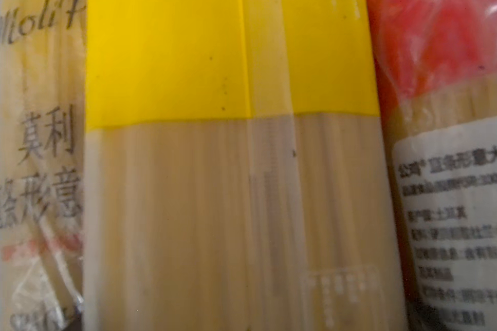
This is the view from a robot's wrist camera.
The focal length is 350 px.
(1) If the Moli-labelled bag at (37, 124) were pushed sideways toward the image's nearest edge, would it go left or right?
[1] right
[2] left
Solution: [2]
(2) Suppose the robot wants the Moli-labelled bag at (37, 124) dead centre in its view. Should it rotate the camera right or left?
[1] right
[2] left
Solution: [2]
